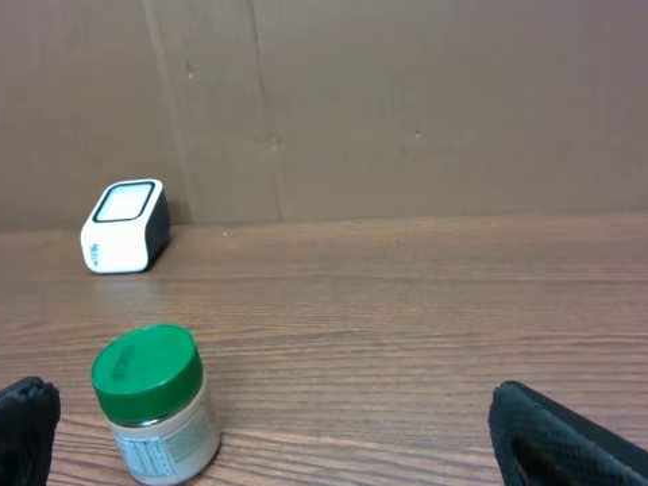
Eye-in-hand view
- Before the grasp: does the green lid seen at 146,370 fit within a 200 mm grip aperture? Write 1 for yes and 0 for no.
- 1
